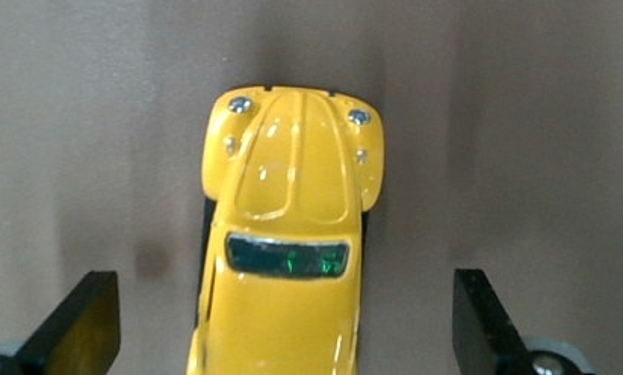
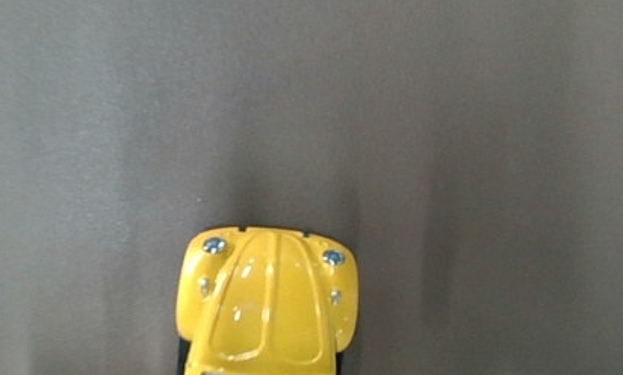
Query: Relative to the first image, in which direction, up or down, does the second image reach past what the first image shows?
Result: Up.
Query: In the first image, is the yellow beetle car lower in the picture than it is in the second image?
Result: No.
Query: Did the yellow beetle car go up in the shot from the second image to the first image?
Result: Yes.
